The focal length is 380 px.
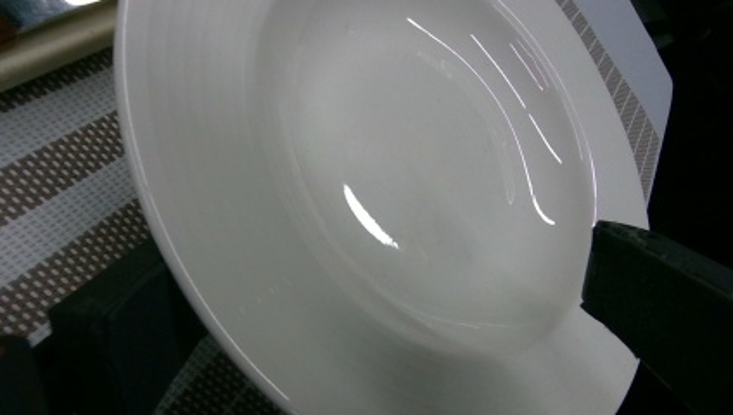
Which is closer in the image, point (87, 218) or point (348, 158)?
point (87, 218)

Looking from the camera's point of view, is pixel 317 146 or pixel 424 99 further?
pixel 424 99

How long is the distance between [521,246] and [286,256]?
0.11 m

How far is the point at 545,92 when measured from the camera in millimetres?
179

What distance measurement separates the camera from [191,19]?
8.7 cm

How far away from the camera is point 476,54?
174mm

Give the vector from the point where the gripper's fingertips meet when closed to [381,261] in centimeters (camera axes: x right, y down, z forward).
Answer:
(-0.4, 1.0, 1.3)

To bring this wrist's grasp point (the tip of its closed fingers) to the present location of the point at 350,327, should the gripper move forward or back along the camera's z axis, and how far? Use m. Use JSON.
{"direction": "back", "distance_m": 0.021}

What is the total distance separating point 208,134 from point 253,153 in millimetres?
12

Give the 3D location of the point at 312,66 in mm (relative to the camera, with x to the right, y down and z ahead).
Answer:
(-18, -49, 129)

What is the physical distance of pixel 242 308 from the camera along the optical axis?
0.246 feet

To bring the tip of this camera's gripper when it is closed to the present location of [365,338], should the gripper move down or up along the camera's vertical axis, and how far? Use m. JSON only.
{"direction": "down", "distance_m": 0.024}

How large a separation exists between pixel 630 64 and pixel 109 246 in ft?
1.25

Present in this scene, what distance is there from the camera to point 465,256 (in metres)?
0.15

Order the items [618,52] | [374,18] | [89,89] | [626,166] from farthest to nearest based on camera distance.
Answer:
[618,52]
[626,166]
[374,18]
[89,89]

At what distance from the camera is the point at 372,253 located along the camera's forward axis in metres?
0.12

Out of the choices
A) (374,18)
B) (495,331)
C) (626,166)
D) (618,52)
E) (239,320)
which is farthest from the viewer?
(618,52)

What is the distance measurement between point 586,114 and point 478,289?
106 millimetres

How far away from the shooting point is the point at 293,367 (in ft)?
0.25

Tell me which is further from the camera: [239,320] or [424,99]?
[424,99]

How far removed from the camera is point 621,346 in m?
0.14

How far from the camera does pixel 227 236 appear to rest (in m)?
0.08

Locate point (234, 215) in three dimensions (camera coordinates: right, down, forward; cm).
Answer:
(-2.9, 0.2, 8.2)

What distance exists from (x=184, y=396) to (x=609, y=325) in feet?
0.33

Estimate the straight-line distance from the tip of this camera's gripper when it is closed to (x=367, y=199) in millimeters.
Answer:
22

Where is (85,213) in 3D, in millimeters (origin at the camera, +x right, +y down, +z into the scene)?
(-70, 1, 93)

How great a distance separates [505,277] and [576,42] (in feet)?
0.41
